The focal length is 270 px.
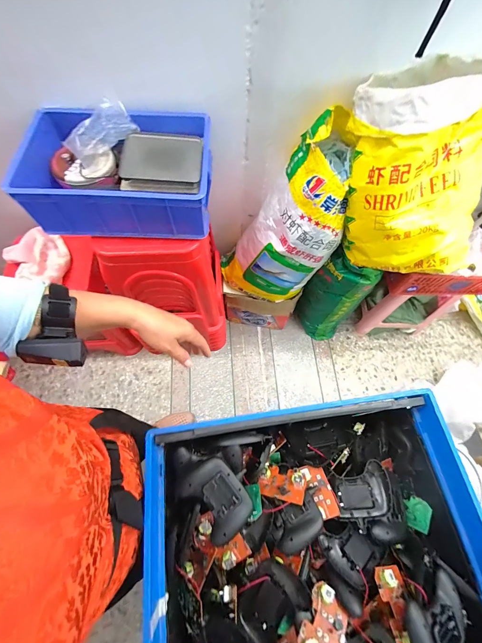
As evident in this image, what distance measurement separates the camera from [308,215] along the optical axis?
0.800 meters

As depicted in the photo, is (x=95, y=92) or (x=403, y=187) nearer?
(x=403, y=187)

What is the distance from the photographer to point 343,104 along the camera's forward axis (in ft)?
2.544

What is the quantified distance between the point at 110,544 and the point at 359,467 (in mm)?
444

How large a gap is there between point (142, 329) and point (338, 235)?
2.317 feet

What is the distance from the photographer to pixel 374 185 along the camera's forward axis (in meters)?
0.700

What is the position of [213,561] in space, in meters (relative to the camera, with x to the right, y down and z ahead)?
(-0.046, 0.395, 0.439)

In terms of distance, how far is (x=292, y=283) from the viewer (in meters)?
1.059

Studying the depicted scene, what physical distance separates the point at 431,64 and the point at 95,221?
0.920 meters

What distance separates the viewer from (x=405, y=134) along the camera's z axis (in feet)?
1.999

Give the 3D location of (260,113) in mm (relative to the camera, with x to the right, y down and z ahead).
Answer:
(55, -590, 787)

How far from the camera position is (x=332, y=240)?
865 mm

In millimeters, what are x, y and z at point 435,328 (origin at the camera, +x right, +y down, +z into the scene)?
(1069, 41, 1491)

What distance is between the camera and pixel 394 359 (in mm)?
1411

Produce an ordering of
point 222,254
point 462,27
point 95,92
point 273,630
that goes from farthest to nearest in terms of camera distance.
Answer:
point 222,254, point 95,92, point 462,27, point 273,630

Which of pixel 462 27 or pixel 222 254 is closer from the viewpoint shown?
pixel 462 27

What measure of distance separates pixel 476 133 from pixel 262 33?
55.6 cm

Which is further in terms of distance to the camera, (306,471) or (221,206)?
(221,206)

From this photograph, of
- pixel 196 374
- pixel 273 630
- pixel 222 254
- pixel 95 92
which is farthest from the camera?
pixel 196 374

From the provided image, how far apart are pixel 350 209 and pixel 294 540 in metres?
0.798

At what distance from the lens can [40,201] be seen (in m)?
0.611

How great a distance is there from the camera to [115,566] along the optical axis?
332 mm

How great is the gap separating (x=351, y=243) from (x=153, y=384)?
1.046 metres
